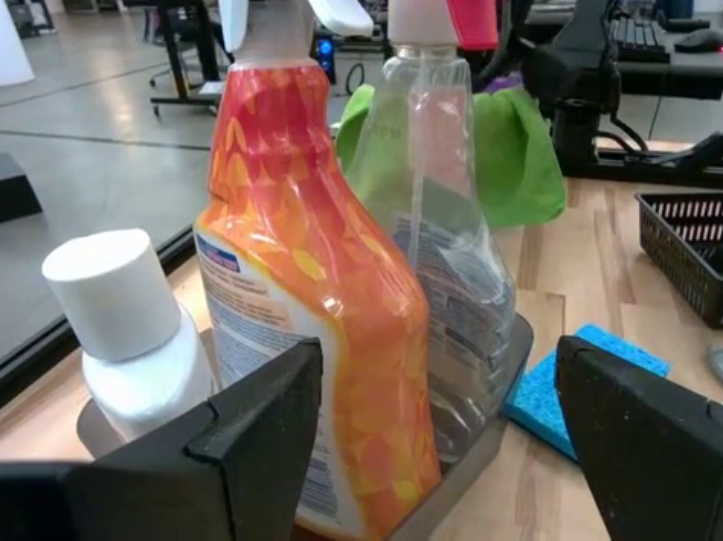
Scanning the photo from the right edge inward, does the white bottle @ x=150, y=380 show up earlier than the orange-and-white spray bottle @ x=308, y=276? No.
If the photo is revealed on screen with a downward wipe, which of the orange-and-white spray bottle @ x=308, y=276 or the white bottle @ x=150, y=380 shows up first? The orange-and-white spray bottle.
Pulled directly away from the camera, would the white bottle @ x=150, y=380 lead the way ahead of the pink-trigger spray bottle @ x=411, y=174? No.
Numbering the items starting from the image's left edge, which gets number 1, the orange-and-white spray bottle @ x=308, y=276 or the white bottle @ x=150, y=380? The white bottle.
